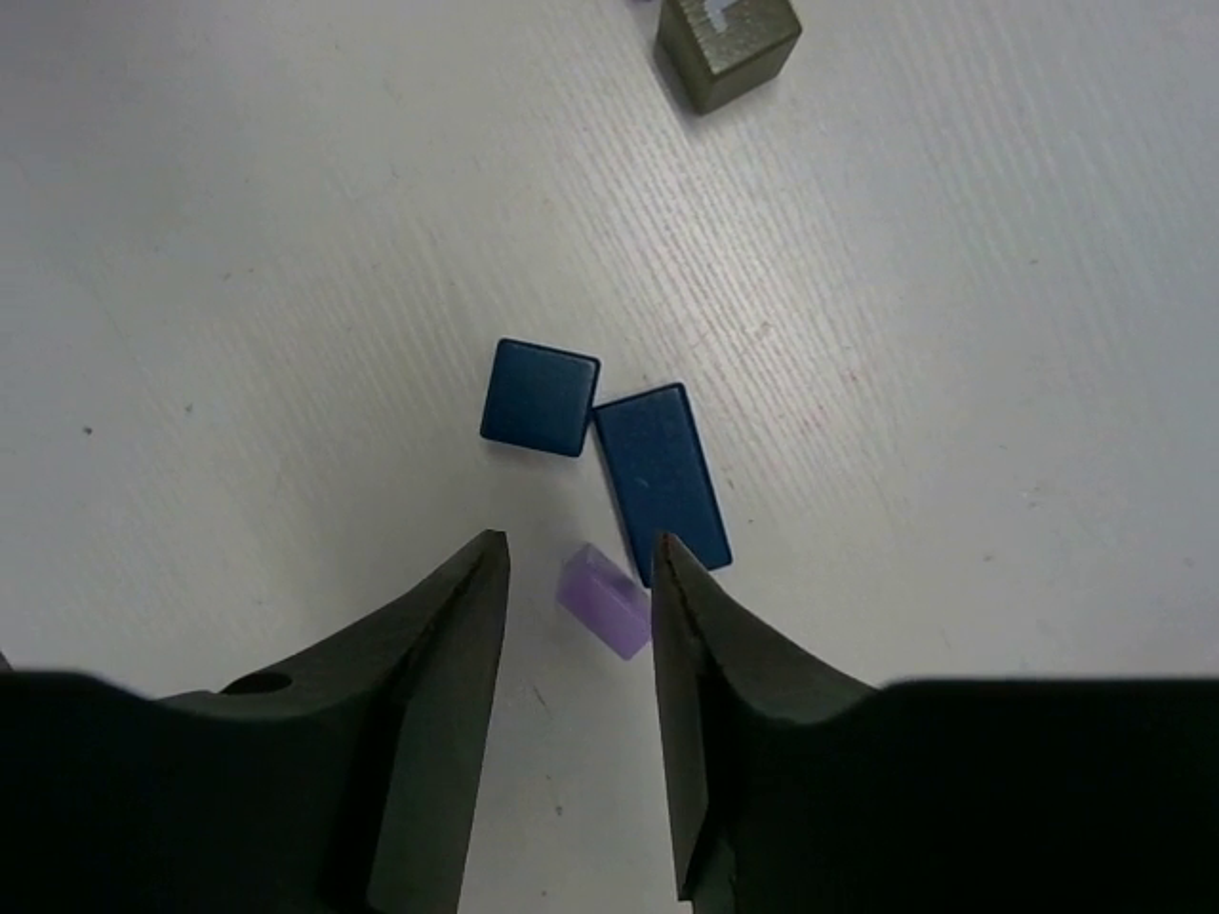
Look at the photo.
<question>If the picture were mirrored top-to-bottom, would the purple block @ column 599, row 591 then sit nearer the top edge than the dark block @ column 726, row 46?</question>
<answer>yes</answer>
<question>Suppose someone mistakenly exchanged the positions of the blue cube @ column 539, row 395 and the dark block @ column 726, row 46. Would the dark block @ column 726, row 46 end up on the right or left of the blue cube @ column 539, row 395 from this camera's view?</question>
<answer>left</answer>
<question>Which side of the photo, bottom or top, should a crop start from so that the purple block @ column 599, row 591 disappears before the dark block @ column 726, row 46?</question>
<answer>bottom</answer>
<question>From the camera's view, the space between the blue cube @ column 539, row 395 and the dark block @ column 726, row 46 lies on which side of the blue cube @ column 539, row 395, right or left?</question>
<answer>right</answer>
